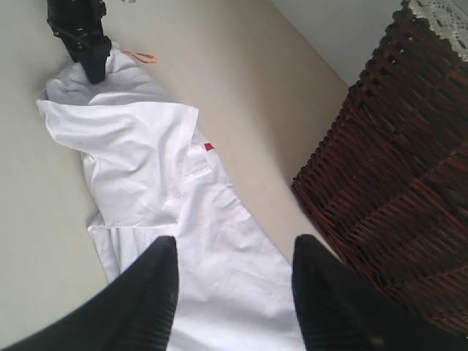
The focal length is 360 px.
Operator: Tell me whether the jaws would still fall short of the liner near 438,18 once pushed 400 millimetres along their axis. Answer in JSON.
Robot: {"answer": false}
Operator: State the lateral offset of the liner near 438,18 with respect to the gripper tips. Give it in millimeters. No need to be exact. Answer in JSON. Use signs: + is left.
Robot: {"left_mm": -157}
